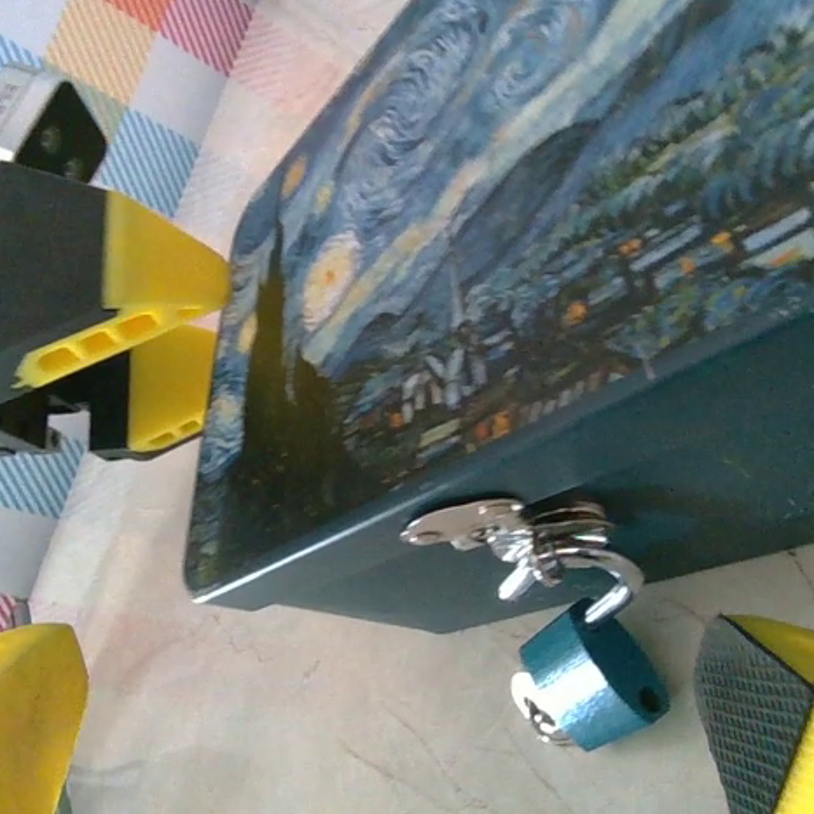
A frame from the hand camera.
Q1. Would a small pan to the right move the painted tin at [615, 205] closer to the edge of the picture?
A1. no

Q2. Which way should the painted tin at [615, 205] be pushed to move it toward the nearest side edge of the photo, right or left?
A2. right

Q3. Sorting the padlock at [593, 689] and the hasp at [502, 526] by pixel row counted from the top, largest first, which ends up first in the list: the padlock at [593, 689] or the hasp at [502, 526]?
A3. the padlock

